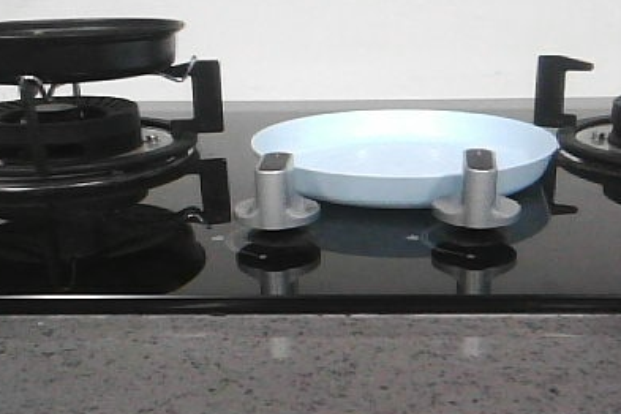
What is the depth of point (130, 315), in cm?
31.4
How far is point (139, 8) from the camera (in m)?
0.763
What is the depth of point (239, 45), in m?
0.772
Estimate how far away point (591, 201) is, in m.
0.818
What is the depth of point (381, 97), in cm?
78.4
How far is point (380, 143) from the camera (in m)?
0.557
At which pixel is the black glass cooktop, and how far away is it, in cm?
(579, 244), 83.5 cm
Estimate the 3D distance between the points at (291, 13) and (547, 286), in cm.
39.1
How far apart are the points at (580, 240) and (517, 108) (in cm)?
16.0
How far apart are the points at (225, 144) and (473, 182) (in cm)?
51.6
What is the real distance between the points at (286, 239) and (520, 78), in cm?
49.4
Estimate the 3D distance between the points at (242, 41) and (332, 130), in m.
0.279
